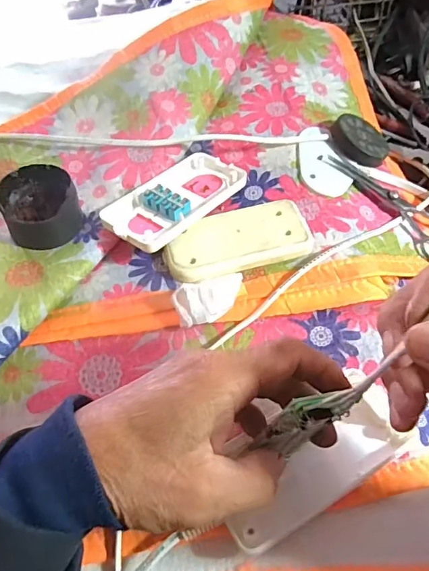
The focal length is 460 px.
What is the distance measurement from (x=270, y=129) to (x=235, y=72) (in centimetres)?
9.2

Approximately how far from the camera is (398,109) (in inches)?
19.92

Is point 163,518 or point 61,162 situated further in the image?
point 61,162

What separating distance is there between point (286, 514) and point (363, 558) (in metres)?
0.049

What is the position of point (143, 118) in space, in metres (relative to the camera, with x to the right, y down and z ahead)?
(-0.066, -0.155, 0.424)

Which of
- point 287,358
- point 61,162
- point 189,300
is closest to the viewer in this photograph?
point 287,358

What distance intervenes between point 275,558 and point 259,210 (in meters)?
0.249

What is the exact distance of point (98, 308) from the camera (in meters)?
0.342

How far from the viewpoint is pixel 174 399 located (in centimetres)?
20.5

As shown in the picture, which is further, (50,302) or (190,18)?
(190,18)

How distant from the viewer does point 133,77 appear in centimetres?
43.1

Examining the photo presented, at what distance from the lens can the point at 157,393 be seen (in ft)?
0.684

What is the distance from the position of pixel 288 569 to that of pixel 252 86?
42.7 cm

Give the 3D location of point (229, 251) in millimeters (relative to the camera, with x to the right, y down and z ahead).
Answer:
(11, -26, 353)

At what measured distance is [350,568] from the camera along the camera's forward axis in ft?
0.826

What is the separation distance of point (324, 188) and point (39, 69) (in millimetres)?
364

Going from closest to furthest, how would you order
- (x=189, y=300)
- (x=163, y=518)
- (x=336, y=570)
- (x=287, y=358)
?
(x=163, y=518) → (x=287, y=358) → (x=336, y=570) → (x=189, y=300)

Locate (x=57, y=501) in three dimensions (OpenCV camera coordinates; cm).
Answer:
(-6.5, 8.9, 19.0)

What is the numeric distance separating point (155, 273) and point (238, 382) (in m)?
0.170

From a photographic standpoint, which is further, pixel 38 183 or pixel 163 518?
pixel 38 183

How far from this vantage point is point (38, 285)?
0.332 meters

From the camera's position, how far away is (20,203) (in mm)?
367

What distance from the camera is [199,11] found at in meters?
0.440
